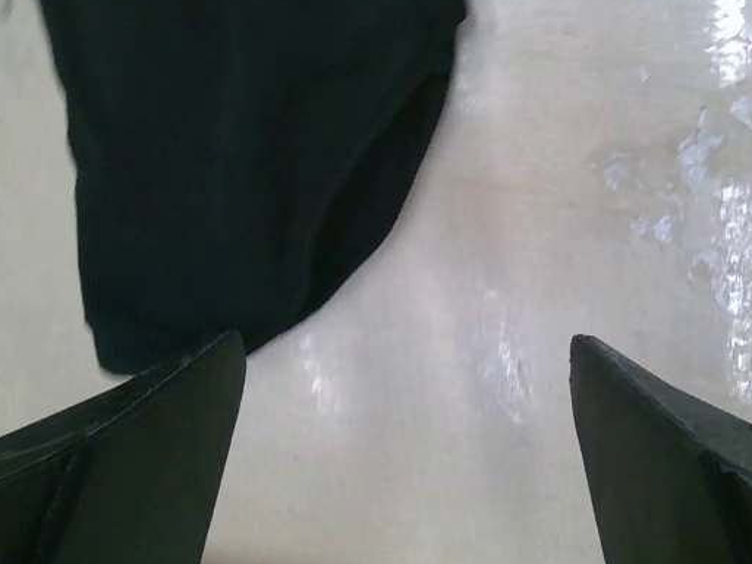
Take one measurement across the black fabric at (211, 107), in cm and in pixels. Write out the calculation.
Physical span ≈ 13.9 cm
Endpoints: (69, 131), (451, 67)
Span in pixels = sqrt((451 - 69)^2 + (131 - 67)^2) = 387 px
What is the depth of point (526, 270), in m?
0.223
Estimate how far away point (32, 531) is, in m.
0.069
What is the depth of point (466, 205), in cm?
21.9
